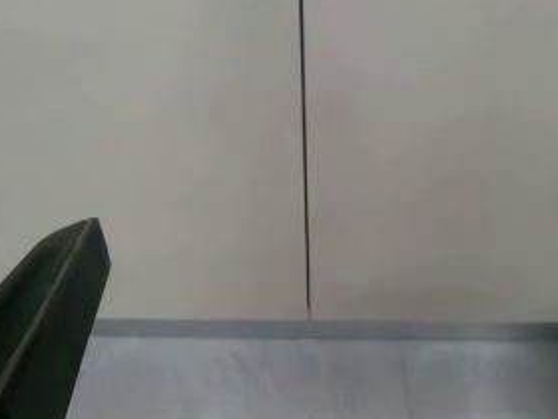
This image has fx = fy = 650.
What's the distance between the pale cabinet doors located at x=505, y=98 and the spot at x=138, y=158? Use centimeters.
Approximately 30.2 cm
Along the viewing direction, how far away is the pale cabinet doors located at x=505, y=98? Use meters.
Approximately 0.514 m
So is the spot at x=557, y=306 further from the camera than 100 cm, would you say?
Nope
